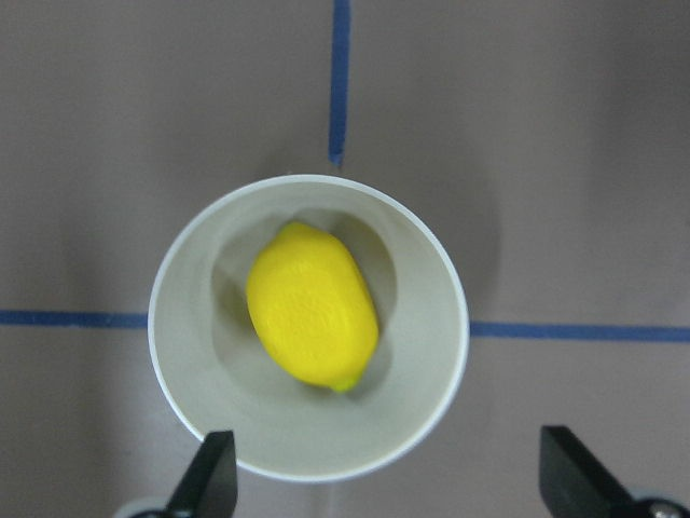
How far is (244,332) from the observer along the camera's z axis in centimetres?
29.7

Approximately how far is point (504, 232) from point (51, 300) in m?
0.277

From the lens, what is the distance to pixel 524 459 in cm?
31.6

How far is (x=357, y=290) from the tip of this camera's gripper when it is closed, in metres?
0.100

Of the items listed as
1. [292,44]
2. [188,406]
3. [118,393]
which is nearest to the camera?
[188,406]

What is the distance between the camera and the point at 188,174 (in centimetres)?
29.2

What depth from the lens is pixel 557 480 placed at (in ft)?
0.439

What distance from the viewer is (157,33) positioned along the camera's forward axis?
0.279 meters

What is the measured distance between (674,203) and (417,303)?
0.524 feet

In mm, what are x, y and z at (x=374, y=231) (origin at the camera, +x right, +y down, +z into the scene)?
(16, -16, 287)

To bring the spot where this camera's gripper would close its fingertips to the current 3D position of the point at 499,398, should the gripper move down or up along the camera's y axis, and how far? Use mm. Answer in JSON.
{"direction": "down", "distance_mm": 29}

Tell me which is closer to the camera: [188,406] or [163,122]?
[188,406]

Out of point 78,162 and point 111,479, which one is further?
point 111,479

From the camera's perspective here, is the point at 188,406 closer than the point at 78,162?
Yes

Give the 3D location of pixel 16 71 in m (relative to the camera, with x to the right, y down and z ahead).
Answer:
(-0.189, -0.107, 0.285)

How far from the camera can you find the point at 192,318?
262mm

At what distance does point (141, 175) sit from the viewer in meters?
0.293

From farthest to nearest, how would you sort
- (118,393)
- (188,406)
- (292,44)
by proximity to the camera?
(118,393)
(292,44)
(188,406)

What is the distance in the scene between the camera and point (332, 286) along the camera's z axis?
0.799ft

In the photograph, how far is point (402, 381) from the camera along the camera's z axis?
10.95 inches

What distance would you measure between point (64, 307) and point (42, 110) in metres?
0.117

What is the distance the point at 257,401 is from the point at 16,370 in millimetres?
162

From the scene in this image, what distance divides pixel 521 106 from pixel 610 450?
0.219m

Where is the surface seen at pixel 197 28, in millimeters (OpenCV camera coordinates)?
(-83, -128, 278)

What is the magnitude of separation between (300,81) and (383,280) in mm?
123

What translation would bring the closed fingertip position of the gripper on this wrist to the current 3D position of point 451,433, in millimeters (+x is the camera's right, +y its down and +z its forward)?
(54, 52, 155)

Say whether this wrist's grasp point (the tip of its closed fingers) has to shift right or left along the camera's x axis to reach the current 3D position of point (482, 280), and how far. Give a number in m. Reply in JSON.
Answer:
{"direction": "right", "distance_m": 0.069}
